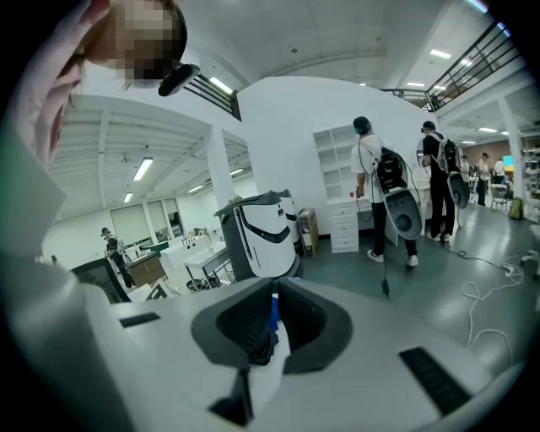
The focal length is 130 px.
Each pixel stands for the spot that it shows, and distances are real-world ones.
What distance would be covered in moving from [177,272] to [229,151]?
3.675m

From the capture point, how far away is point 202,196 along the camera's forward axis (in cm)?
536.9

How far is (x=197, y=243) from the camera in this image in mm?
3596

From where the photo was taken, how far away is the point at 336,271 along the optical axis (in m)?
1.395

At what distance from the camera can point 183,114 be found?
1.176m

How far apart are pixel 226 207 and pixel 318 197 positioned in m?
1.625

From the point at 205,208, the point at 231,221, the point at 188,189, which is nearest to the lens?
the point at 231,221

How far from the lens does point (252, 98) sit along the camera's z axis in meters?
2.239

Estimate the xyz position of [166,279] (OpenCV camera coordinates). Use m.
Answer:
(-2.732, 1.655, 2.427)

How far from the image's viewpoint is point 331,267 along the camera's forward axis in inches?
58.21

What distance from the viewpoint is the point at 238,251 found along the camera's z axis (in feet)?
4.300

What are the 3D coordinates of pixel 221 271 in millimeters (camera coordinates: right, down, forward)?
(-991, 1059, 2143)

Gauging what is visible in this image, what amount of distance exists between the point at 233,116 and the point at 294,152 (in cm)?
161.3

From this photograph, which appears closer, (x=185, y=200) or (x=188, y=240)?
(x=188, y=240)

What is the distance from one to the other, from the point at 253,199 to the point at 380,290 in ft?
5.011

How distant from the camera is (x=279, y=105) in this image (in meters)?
2.085

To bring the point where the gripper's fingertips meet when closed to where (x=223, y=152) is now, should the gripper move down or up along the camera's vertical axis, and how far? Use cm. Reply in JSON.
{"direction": "up", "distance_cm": 103.8}

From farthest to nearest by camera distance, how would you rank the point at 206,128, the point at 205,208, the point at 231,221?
the point at 205,208 > the point at 206,128 > the point at 231,221

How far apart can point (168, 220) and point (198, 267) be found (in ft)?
16.175

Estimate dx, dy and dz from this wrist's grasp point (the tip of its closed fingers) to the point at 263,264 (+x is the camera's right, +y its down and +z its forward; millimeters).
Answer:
(-105, 449, 1110)

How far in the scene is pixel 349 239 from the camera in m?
1.646

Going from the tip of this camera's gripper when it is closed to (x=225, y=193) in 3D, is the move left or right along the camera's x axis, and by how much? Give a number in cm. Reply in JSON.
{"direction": "left", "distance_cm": 71.6}

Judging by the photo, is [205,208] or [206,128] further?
[205,208]

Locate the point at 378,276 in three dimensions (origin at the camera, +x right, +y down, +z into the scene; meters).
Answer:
(1.124, 0.676, 1.077)

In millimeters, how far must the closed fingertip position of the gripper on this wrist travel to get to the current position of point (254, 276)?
1343

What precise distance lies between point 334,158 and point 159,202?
6667 mm

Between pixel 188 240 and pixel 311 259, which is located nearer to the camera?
pixel 311 259
